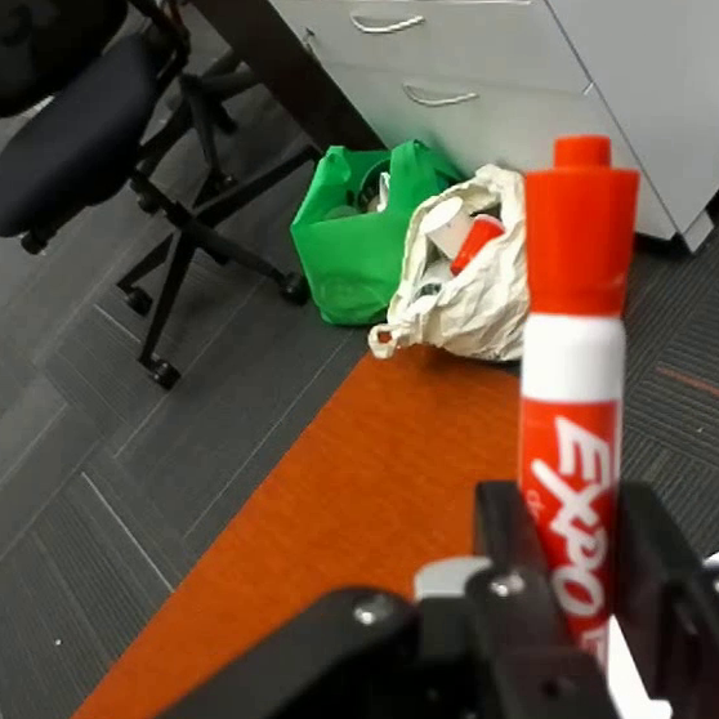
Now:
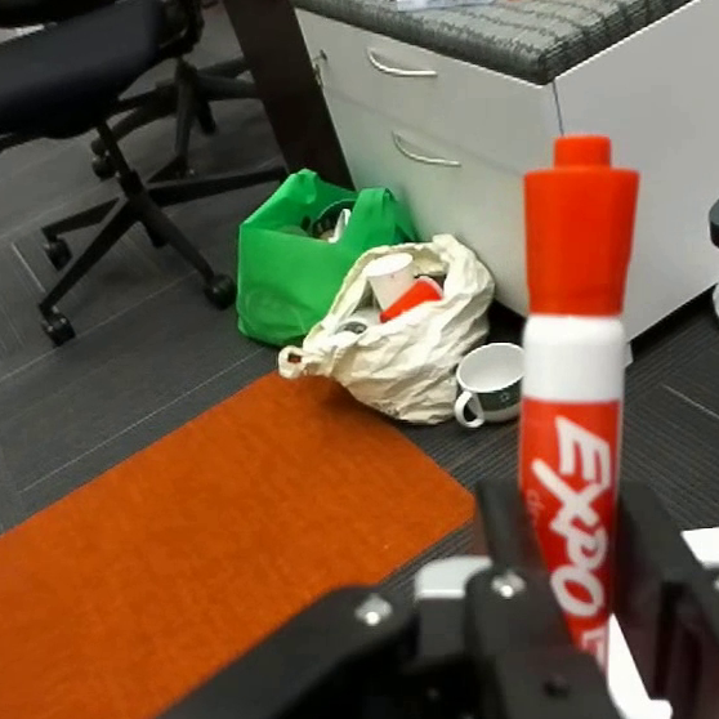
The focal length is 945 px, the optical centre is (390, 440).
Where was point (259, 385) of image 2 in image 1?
[361, 369]
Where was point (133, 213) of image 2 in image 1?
[191, 241]
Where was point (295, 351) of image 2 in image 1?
[382, 328]
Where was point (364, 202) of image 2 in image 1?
[398, 161]
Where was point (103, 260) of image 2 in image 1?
[181, 295]
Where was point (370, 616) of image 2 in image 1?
on the gripper
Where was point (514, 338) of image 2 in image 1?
hidden
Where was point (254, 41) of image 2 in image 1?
[238, 34]
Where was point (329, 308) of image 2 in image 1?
[400, 275]
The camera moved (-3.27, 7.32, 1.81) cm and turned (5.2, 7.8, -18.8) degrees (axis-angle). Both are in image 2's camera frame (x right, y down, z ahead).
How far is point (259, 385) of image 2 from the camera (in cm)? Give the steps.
Same point in image 1: (361, 369)
Lens distortion: small
With the camera's turn undone = (361, 369) rotated by (-5.2, -7.8, 18.8) degrees = (244, 426)
Parallax in y = 426 − 385 = 41 px
Pixels from centre = 426 − 440 = -14 px
Depth = (focal length × move down − pixels from centre × move ahead) / parallax = (945 × 7.32 − (-14) × 1.81) / 41 = (6917.4 − (-25.34)) / 41 = 6942.74 / 41 = 169.3 cm
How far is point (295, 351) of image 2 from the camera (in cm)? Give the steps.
Same point in image 1: (382, 328)
Lens distortion: small
With the camera's turn undone = (382, 328) rotated by (-5.2, -7.8, 18.8) degrees = (278, 395)
Parallax in y = 395 − 351 = 44 px
Pixels from centre = 395 − 440 = -45 px
Depth = (focal length × move down − pixels from centre × move ahead) / parallax = (945 × 7.32 − (-45) × 1.81) / 44 = (6917.4 − (-81.45)) / 44 = 6998.85 / 44 = 159.1 cm
